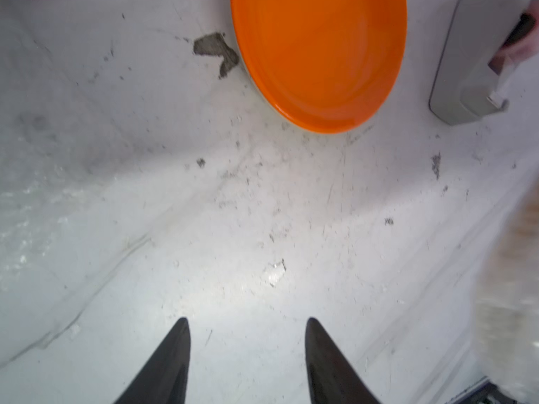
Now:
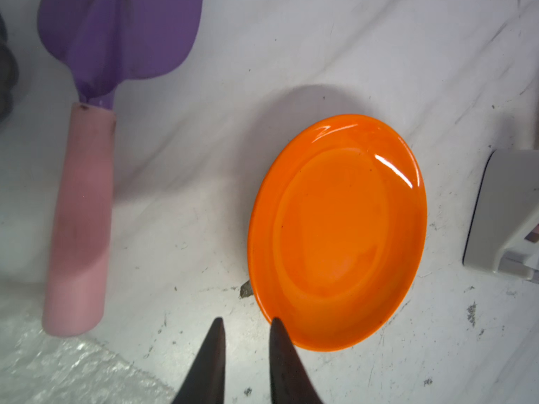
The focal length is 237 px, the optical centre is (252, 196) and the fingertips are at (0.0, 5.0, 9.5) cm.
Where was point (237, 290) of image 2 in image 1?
[190, 43]
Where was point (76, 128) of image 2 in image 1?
out of view
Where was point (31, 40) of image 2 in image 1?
out of view
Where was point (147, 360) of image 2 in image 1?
[92, 87]
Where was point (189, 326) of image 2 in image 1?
[138, 65]
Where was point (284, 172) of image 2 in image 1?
out of view
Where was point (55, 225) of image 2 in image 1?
out of view
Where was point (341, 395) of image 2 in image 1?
[299, 203]
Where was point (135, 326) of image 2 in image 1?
[79, 43]
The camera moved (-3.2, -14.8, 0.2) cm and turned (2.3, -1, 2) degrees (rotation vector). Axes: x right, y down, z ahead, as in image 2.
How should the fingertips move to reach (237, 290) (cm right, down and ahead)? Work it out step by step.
Same point in image 1: (190, 43)
Lens distortion: small
Corrected for the turn = (190, 43) rotated by (-2.3, 1, -2) degrees = (191, 59)
Shift in y = 59 - 290 = -231 px
Pixels from centre = 59 - 196 = -137 px
Depth = (focal length * move down - pixels from centre * move ahead) / shift = (237 * (-14.8) - (-137) * 0.2) / (-231) = (-3507.6 - (-27.4)) / (-231) = -3480.2 / (-231) = 15.1 cm
Right of the camera ≈ -1.0 cm
Down from the camera ≈ 5.6 cm
From the fingertips = (right, down, depth) - fingertips = (-1.0, 5.6, 15.1) - (0.0, 5.0, 9.5) = (-1.0, 0.6, 5.6) cm
Between the fingers? no
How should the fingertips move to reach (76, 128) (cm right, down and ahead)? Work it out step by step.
Same point in image 1: out of view, so can't triangulate
Estimated depth ≈ 10.2 cm
Right of the camera ≈ -7.6 cm
Down from the camera ≈ -2.7 cm
From the fingertips = (right, down, depth) - fingertips = (-7.6, -2.7, 10.2) - (0.0, 5.0, 9.5) = (-7.6, -7.7, 0.7) cm
Between the fingers? no
